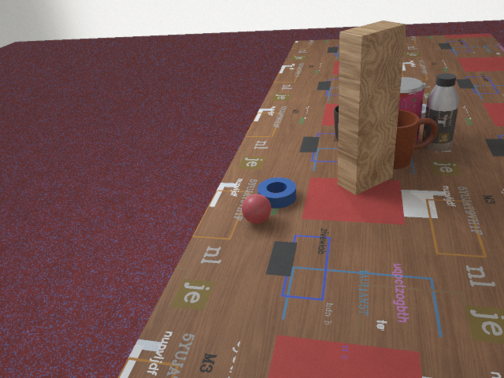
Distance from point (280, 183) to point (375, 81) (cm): 20.9 centimetres
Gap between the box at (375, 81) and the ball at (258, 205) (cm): 13.2 centimetres
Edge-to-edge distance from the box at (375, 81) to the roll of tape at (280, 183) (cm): 7.1 centimetres
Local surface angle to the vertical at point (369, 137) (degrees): 0°
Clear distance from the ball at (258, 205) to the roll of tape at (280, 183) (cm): 1.5 centimetres
